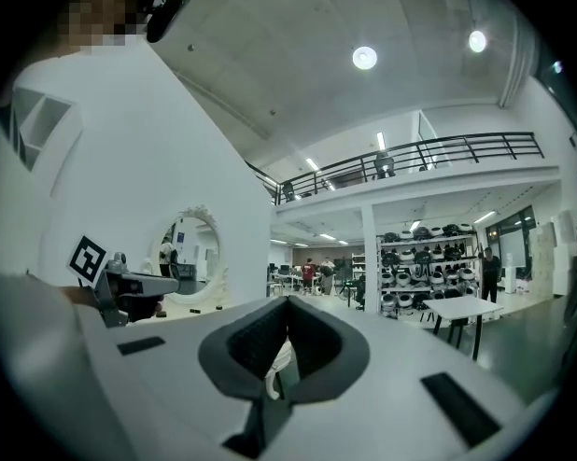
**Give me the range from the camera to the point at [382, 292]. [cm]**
223.3 cm

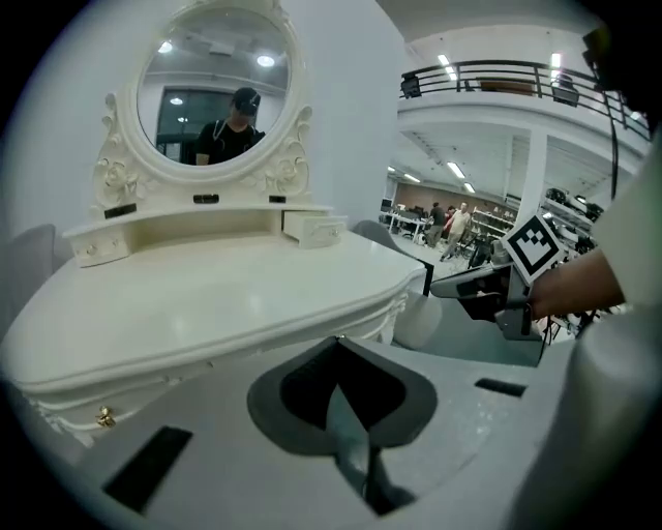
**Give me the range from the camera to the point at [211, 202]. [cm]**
30.0 cm

